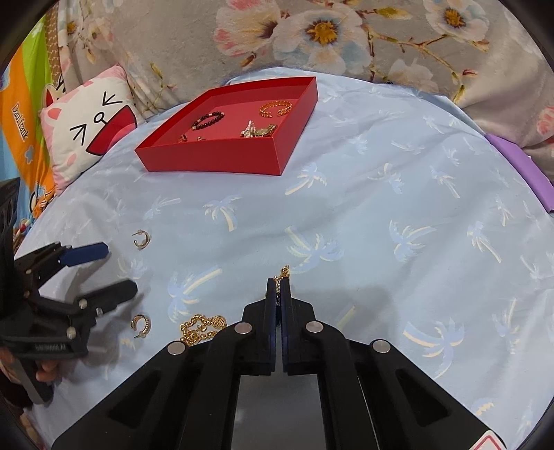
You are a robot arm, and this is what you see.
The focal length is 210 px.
How far from the camera would you say the spot at [315, 266] is?
A: 5.0 cm
B: 8.7 cm
C: 26.3 cm
D: 15.1 cm
-> D
How far from the camera would you say the spot at [187, 361] is?
A: 3.4 cm
B: 6.1 cm
C: 1.9 cm
-> B
How far from the camera would you say the spot at [358, 165] is?
A: 22.7 cm
B: 46.9 cm
-> A
How far from the camera would you say the spot at [241, 222] is?
A: 19.1 cm
B: 9.8 cm
C: 37.0 cm
D: 71.8 cm
-> A
How far from the camera would you say the spot at [160, 89] is?
A: 71.9 cm
B: 106.7 cm
C: 158.4 cm
D: 48.4 cm
-> D
How far from the camera would you say the spot at [268, 340] is?
A: 3.6 cm
B: 7.5 cm
C: 1.7 cm
D: 15.7 cm
-> B
How far away from the viewer does the spot at [427, 261] sit?
A: 28.2 cm
B: 13.6 cm
C: 58.6 cm
-> B
